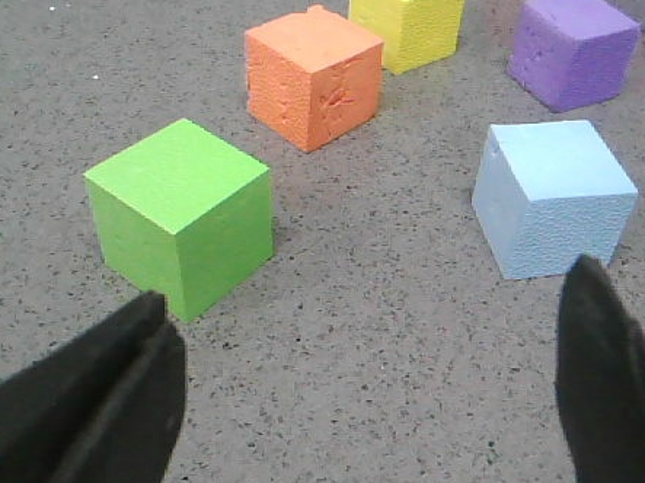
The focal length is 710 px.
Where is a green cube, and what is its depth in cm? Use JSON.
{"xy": [179, 200], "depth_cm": 32.0}
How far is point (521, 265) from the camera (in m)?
0.378
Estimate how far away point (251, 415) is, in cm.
31.3
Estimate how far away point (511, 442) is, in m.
0.314
